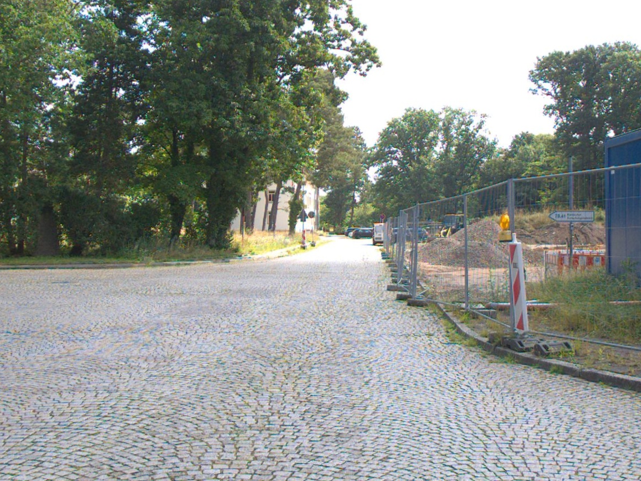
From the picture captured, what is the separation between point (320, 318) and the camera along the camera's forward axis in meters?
15.7

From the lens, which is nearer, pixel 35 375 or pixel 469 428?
pixel 469 428

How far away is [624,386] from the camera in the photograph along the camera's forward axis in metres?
8.62

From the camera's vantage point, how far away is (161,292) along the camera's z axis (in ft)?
72.3

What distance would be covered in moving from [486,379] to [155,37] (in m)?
39.4

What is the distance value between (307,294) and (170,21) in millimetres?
22733

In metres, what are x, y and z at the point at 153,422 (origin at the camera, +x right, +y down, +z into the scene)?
(-1.31, 1.35, 7.02)

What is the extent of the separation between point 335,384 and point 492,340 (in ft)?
11.6

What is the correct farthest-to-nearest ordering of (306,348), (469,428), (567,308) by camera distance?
(567,308)
(306,348)
(469,428)

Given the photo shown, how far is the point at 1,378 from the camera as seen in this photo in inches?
371

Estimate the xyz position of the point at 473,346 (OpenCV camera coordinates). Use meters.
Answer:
(2.04, 1.35, 11.95)

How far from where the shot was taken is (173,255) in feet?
139

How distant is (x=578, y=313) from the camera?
1299 cm

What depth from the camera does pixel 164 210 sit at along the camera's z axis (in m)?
44.9

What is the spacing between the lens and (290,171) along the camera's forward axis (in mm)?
46376

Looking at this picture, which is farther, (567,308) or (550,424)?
(567,308)

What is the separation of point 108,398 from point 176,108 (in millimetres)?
32073

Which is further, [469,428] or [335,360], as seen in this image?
[335,360]

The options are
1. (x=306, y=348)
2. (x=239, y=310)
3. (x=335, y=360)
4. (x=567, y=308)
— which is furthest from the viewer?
(x=239, y=310)

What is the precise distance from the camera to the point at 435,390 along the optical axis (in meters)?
8.73

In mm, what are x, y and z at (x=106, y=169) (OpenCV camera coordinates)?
(-10469, -3290, 43494)

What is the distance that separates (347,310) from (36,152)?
27776 mm

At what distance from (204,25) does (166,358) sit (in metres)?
34.0
